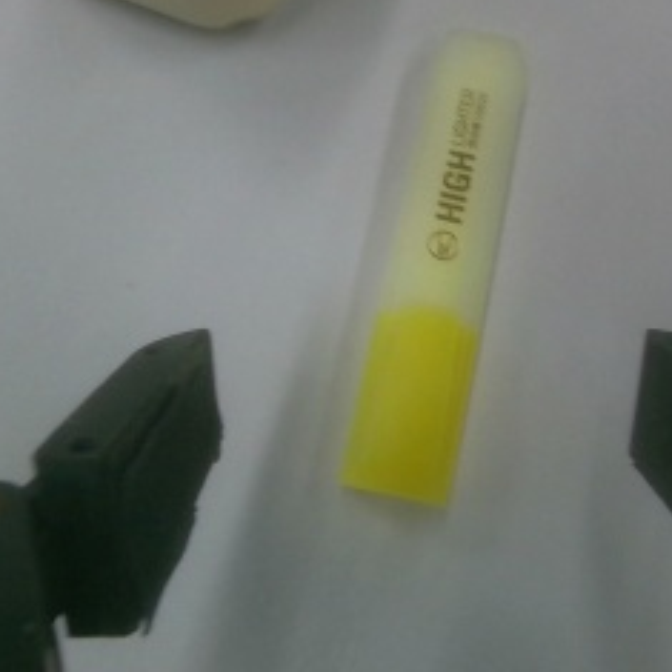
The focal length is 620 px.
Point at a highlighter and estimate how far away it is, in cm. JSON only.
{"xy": [433, 273], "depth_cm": 13.9}
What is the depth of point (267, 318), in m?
0.150
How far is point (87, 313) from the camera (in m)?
0.148
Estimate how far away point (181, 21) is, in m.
0.172
